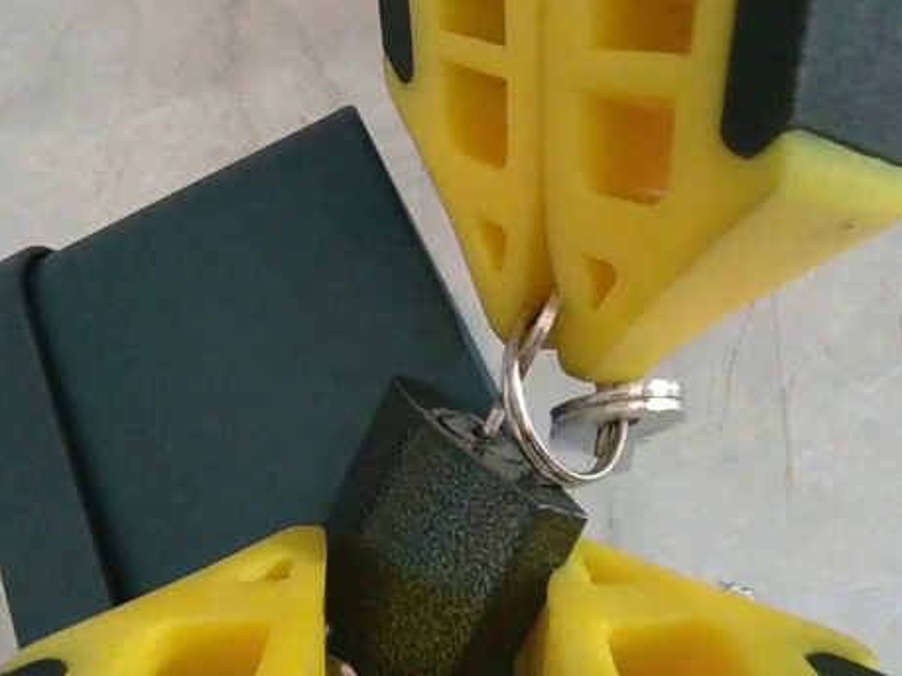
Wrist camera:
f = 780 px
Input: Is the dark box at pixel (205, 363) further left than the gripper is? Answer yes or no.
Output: Yes
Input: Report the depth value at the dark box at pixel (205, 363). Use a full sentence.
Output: The estimated depth of the dark box at pixel (205, 363) from the camera is 11.3 centimeters.
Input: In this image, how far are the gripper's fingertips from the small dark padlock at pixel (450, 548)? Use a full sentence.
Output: The small dark padlock at pixel (450, 548) is located 1.6 centimeters from the end effector's fingertips.
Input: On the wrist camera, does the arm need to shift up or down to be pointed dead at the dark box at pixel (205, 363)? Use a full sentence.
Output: To point straight at the dark box at pixel (205, 363), the robot's hand shifts in its camera picture up.
